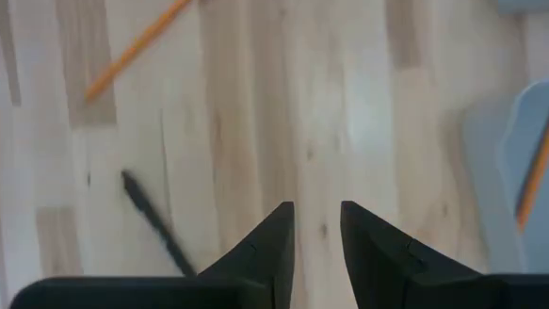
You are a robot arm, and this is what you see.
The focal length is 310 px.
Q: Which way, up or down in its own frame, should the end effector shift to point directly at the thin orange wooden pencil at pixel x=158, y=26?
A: Go up.
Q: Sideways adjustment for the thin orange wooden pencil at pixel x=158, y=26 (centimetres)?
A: Just about 13 centimetres left.
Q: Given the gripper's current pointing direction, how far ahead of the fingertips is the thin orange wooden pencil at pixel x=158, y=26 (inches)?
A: About 8 inches.
